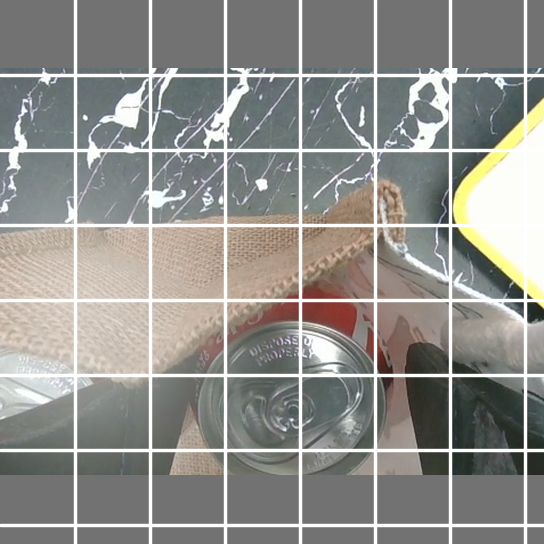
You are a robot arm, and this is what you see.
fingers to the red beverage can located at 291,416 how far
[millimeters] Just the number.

25

